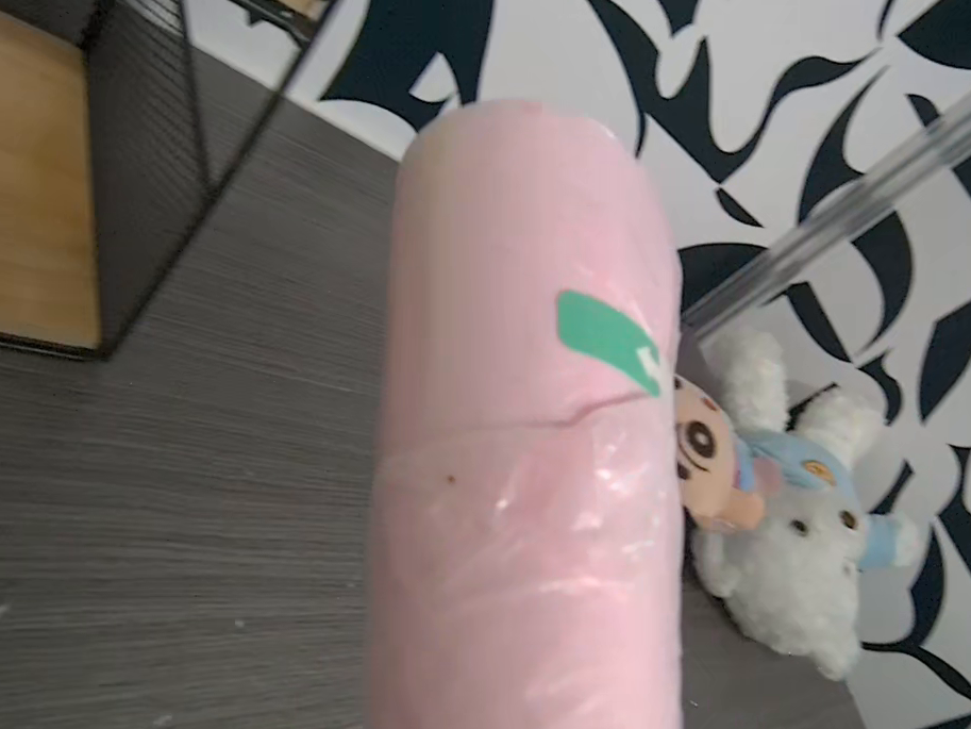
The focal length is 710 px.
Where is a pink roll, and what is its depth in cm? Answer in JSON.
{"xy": [501, 552], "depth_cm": 7.4}
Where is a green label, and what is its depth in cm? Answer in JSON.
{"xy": [592, 326], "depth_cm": 8.6}
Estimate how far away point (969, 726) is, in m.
0.666
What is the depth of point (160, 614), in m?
0.252
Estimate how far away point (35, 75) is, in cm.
30.2
